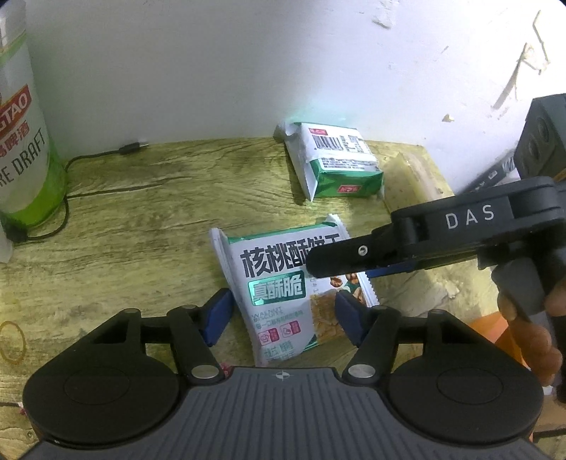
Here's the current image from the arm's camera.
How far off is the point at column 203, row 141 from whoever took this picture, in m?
0.220 m
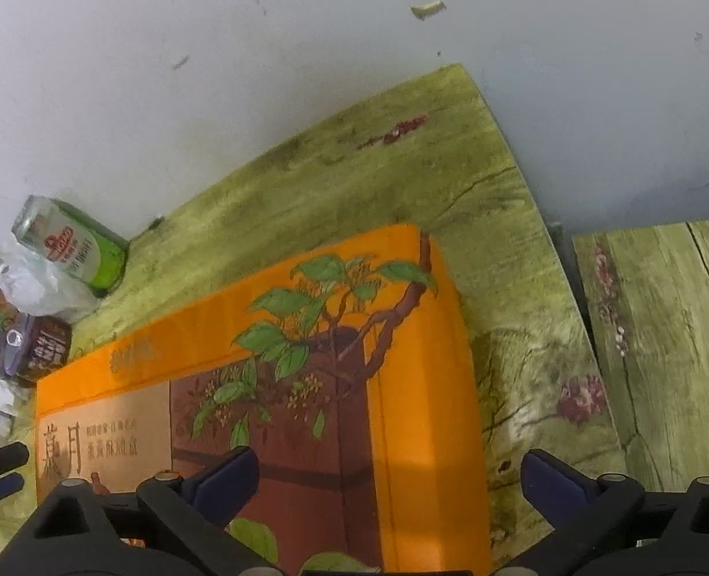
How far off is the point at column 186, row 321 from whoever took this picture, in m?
0.244 m
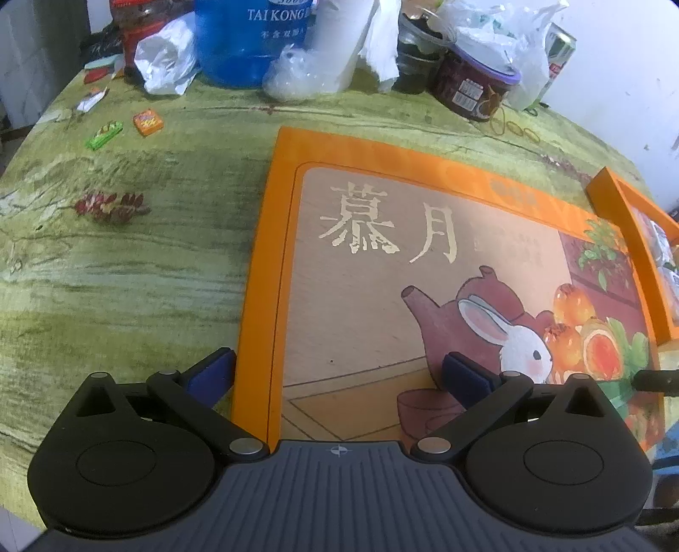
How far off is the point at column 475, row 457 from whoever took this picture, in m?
0.053 m
